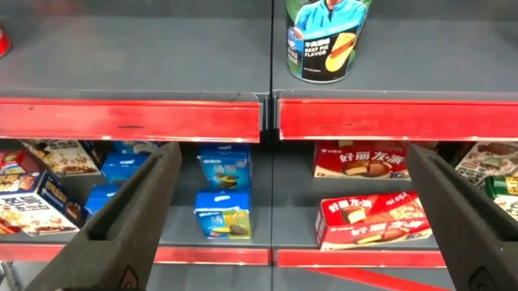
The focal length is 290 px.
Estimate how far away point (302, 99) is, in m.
0.272
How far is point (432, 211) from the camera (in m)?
0.105
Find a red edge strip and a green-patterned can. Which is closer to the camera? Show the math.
Red edge strip: pixel (22, 118), depth ≈ 27.9 cm
Green-patterned can: pixel (326, 22), depth ≈ 23.8 cm
Depths: 23.8 < 27.9
Closer: green-patterned can
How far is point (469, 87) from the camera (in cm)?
27.6
